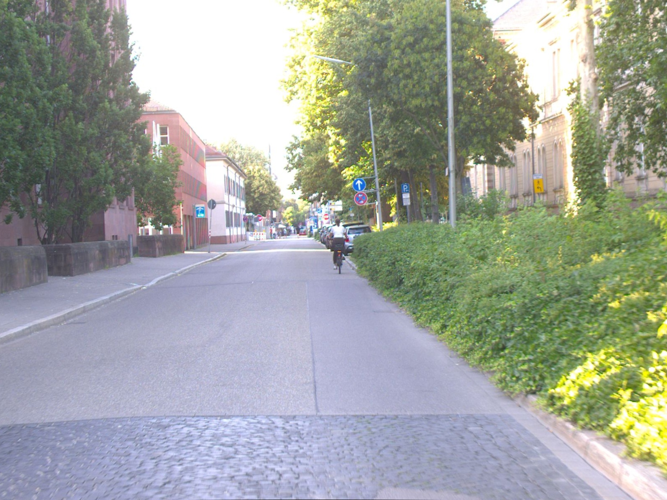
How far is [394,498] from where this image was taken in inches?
340

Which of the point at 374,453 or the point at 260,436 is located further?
the point at 260,436

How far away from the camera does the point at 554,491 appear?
29.1 ft

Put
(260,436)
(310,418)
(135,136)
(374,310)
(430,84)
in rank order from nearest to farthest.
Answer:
(260,436) → (310,418) → (374,310) → (430,84) → (135,136)

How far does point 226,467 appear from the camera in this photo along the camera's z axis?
9.78m

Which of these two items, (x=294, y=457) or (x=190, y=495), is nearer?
(x=190, y=495)

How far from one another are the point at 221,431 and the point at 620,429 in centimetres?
338

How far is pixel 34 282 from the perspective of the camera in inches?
1435

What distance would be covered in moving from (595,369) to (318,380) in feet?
15.9

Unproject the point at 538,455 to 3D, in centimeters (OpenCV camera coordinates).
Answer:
(144, 144, 1011)

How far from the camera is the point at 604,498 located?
8.57m

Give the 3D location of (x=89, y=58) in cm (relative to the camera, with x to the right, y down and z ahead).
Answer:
(-837, -652, 4879)

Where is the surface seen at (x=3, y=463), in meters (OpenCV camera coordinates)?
(-2.38, 1.53, 10.24)

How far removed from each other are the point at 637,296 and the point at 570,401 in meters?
2.18

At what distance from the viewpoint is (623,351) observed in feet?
37.6

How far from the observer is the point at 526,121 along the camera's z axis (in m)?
46.9

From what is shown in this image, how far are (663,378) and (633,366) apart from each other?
0.57 metres

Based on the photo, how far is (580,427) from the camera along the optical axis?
10037 millimetres

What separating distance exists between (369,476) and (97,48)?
40417 millimetres

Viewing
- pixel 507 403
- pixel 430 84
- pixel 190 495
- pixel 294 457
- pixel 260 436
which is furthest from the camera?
pixel 430 84

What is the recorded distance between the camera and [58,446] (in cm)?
1089

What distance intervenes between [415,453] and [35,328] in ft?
51.4
